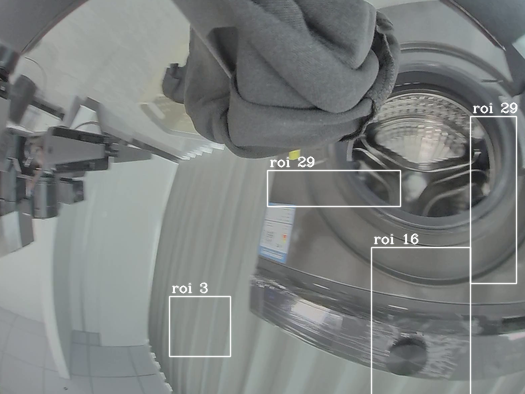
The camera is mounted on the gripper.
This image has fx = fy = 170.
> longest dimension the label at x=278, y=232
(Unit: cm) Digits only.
11.2
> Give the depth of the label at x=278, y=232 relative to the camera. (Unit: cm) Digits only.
32.5
